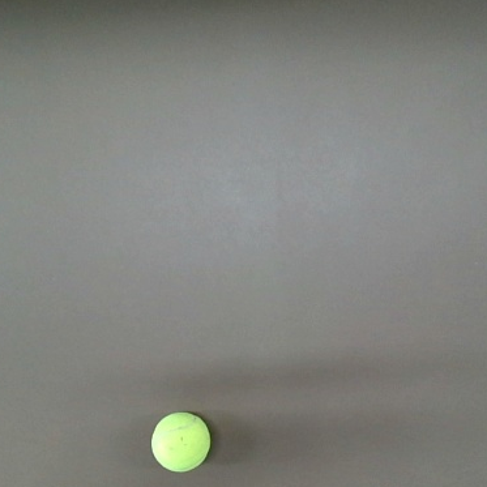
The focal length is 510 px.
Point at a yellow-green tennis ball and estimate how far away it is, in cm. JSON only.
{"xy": [180, 443], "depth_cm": 55.7}
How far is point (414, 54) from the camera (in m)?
0.56
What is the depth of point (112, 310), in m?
0.60
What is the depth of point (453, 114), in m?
0.56
